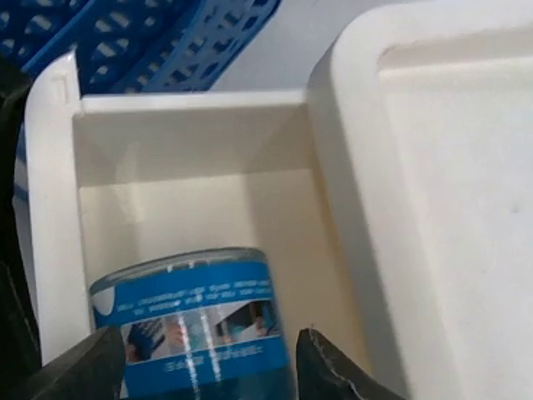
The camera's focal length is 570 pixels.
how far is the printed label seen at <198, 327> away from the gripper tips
6 millimeters
